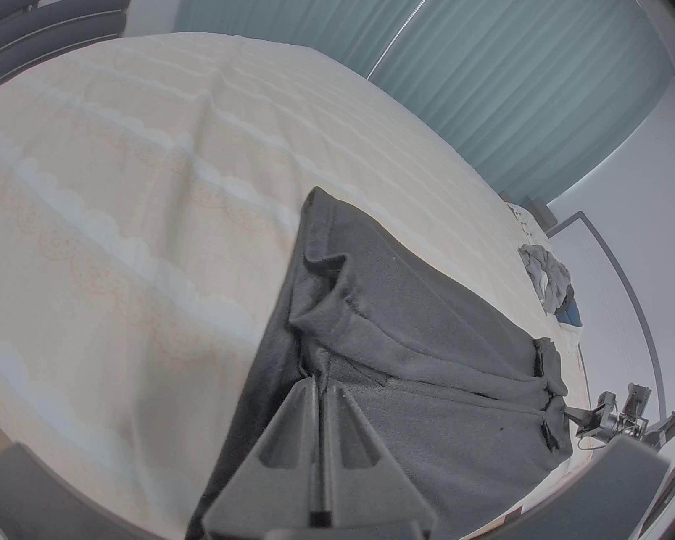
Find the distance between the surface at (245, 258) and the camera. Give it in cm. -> About 10.6 centimeters
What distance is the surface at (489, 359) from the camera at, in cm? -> About 17.4 centimeters
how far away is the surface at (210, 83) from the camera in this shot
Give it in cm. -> About 17.0 centimeters
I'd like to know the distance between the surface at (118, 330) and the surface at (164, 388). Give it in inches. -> About 1.2 inches
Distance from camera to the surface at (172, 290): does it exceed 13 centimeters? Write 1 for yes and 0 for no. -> 0
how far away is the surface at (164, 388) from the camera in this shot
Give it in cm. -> About 6.0 centimeters
